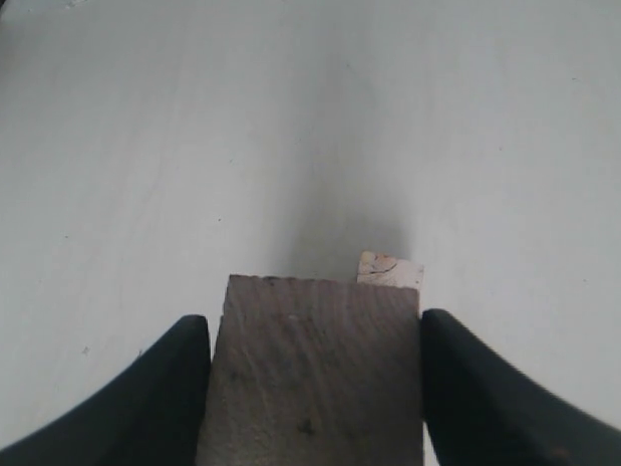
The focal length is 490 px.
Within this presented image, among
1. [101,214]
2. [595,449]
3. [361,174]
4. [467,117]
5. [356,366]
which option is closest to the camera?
[595,449]

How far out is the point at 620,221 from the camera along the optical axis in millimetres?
383

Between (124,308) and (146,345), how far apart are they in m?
0.031

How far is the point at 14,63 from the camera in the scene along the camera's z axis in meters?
0.444

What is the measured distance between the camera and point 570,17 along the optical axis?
50.9 cm

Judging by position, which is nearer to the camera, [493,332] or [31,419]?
[31,419]

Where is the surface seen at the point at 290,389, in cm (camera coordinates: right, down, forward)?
(-0.5, 3.5, 11.3)

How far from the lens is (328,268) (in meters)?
0.351

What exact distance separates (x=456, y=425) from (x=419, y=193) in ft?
1.024

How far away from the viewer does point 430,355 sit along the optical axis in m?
0.103

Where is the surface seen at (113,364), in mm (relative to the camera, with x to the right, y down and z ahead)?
(-122, 81, 312)

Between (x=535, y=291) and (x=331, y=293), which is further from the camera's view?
(x=535, y=291)

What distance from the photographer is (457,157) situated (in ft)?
1.341

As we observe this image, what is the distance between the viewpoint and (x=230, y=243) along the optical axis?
14.08 inches

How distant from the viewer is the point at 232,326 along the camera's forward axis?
0.119 m

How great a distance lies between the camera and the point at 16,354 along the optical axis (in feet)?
1.027

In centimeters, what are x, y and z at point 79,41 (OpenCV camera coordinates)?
(-21.8, -18.1, 46.2)

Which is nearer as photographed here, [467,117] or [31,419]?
[31,419]

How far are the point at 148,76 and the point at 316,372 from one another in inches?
15.68

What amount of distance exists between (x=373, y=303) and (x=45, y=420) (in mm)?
260

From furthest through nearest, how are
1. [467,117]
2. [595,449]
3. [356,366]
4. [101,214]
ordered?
[467,117] → [101,214] → [356,366] → [595,449]

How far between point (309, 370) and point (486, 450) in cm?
4.7

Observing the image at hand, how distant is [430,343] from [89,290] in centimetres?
29.0
